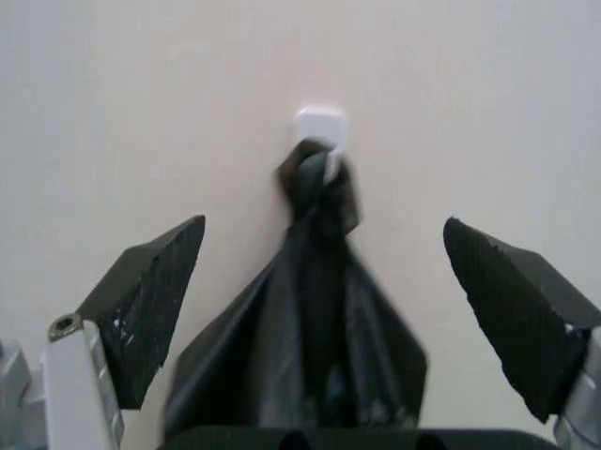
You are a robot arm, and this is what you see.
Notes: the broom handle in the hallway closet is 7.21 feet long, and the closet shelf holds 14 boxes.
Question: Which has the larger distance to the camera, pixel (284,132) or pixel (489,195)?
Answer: Probably pixel (489,195).

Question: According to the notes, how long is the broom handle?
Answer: The broom handle is 7.21 feet long.

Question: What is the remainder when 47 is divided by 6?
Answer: 5

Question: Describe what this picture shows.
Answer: A black bag-like item hangs from a small white hook on a pale wall, with two dark gripper fingers on either side.

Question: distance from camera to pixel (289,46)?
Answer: Approximately 26.2 cm.

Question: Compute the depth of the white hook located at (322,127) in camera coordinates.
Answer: Roughly 28.6 cm from the viewpoint.

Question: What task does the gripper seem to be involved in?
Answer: Hanging up or taking down a bag

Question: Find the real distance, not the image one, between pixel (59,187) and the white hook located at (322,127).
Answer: 21.9 cm or so.

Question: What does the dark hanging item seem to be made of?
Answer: Thin, shiny plastic

